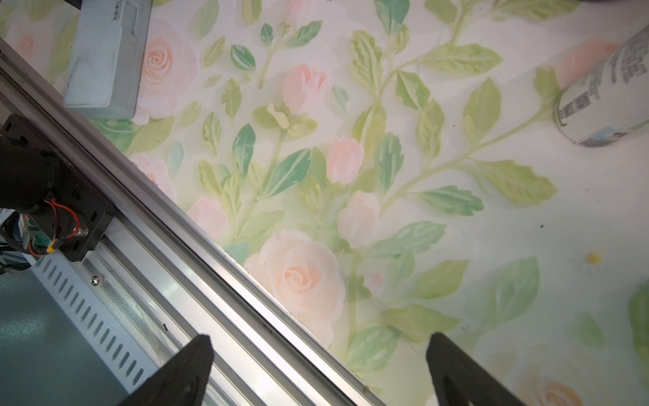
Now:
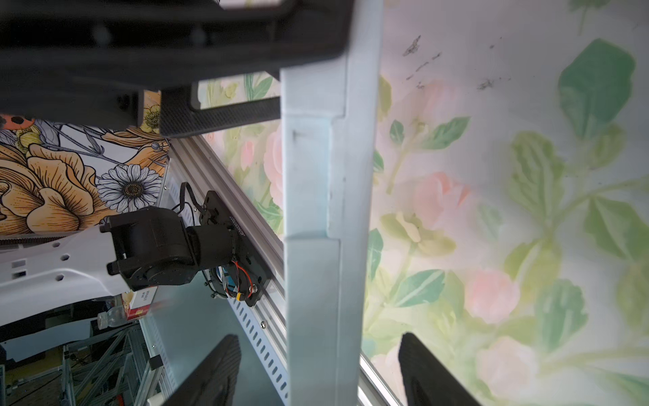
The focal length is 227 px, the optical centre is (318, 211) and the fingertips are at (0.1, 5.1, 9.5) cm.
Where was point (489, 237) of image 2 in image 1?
[341, 111]
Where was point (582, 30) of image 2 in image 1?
out of view
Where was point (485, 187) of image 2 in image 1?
[336, 73]
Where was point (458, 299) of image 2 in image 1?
[321, 171]
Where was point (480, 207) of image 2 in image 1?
[333, 89]
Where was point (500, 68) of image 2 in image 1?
out of view
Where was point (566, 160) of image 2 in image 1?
[382, 49]
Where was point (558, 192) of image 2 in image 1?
[380, 70]
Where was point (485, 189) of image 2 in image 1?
[336, 75]
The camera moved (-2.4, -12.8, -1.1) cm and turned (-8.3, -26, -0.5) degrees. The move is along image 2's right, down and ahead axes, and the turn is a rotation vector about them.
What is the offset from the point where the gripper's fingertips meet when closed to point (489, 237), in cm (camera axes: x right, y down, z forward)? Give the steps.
Same point in image 1: (341, 111)
Lens distortion: small
With the camera's turn undone = (341, 111) rotated by (8.3, 26, 0.5) degrees = (468, 46)
Parallax in y = 46 - 237 = -191 px
Pixels from centre = 46 - 211 = -165 px
Depth = (focal length * move down - pixels from centre * move ahead) / parallax = (227 * (-12.8) - (-165) * (-1.1)) / (-191) = (-2905.6 - 181.5) / (-191) = -3087.1 / (-191) = 16.2 cm
Right of the camera ~ 12.2 cm
Down from the camera ~ 1.7 cm
From the fingertips = (right, down, depth) - fingertips = (12.2, 1.7, 16.2) - (0.1, 5.1, 9.5) = (12.1, -3.4, 6.7) cm
Between the fingers? no
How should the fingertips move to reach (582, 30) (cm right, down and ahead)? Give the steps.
Same point in image 1: out of view, so can't triangulate
Depth ~ 14.1 cm
Right of the camera ~ 16.3 cm
Down from the camera ~ -10.5 cm
From the fingertips = (right, down, depth) - fingertips = (16.3, -10.5, 14.1) - (0.1, 5.1, 9.5) = (16.2, -15.6, 4.6) cm
Between the fingers? no
